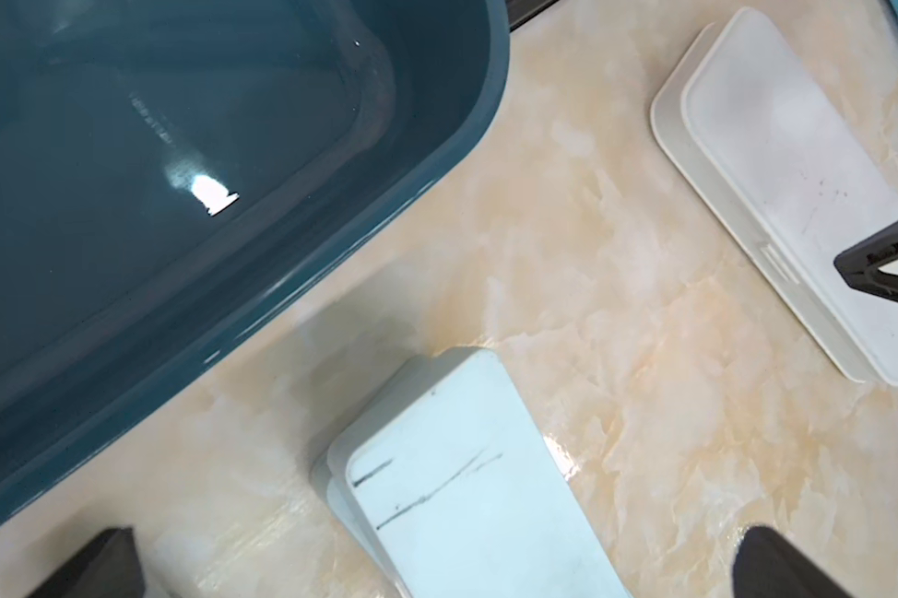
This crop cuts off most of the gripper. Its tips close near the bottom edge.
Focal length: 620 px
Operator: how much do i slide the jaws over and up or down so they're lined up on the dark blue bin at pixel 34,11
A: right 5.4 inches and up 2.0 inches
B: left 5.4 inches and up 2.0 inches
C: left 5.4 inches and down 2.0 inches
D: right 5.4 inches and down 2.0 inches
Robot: B
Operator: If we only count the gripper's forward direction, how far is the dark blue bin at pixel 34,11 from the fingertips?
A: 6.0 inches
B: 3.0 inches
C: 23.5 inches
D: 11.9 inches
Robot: A
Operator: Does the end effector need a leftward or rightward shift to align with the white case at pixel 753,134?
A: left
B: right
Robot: B
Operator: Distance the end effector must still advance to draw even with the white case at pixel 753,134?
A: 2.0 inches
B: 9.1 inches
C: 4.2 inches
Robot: B
